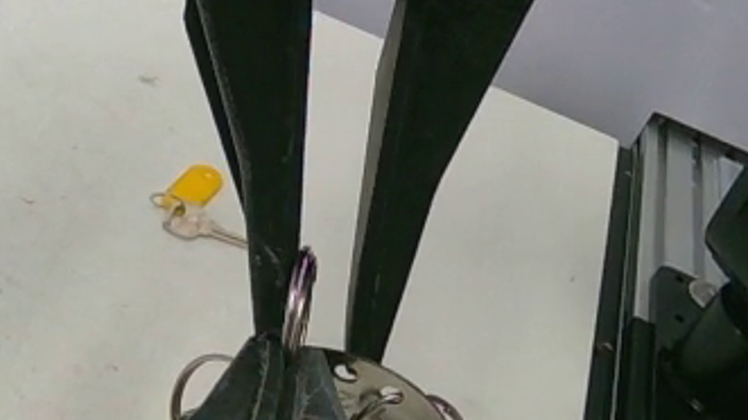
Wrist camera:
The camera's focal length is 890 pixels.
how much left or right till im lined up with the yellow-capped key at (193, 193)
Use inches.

2.7 in to the left

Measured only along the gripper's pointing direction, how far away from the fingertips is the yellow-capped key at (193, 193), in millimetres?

~266 mm

